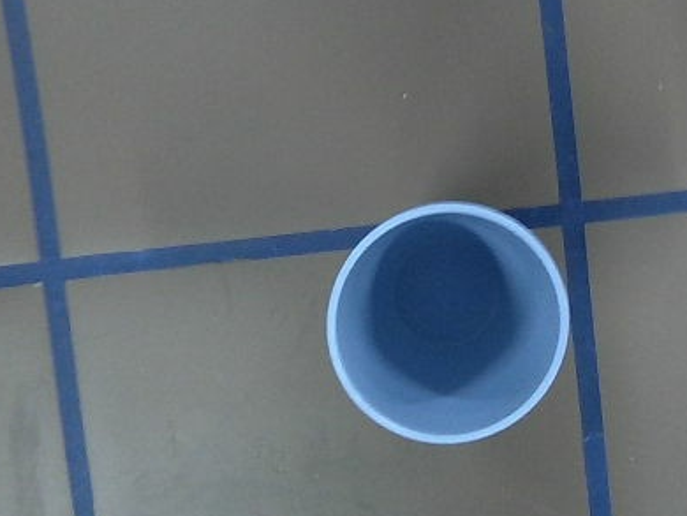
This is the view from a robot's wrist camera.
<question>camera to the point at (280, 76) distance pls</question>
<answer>Approximately 36.8 cm.</answer>
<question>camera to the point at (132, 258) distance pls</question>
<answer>Approximately 38.0 cm.</answer>
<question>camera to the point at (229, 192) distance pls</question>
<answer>Approximately 37.4 cm.</answer>
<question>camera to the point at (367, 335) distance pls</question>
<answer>Approximately 31.6 cm.</answer>
